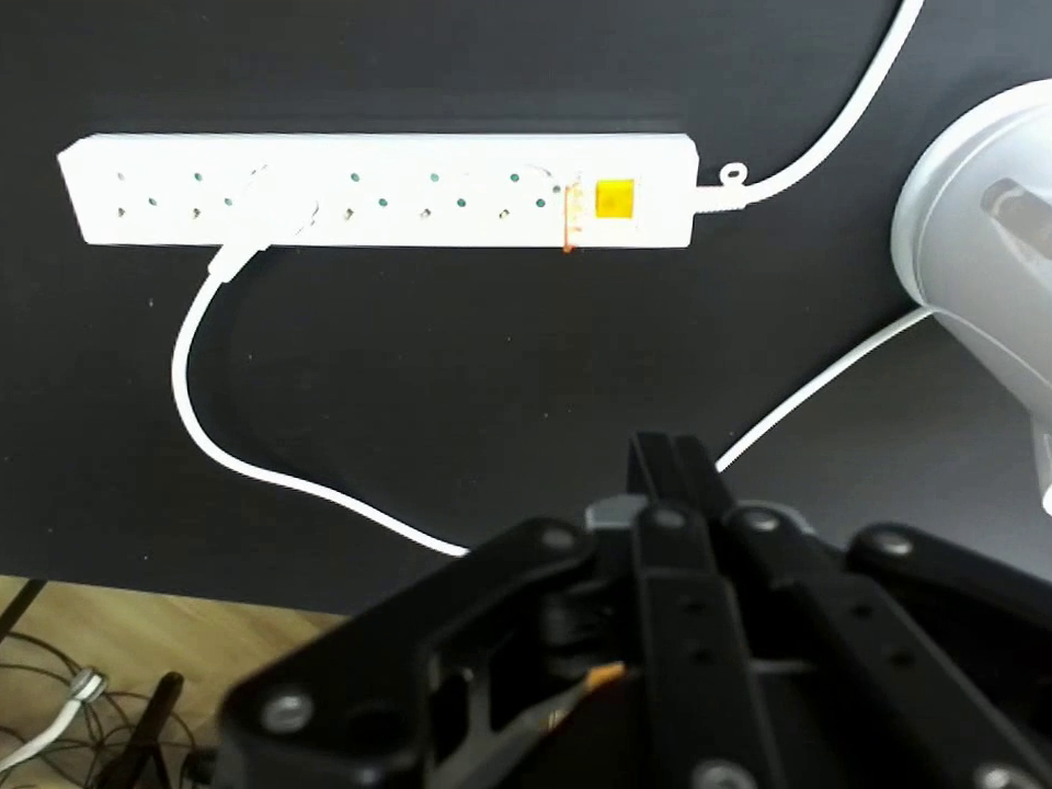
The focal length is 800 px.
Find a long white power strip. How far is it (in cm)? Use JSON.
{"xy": [392, 190], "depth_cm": 42.3}
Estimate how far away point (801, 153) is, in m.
0.43
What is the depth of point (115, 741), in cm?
174.2
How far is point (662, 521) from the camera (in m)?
0.13
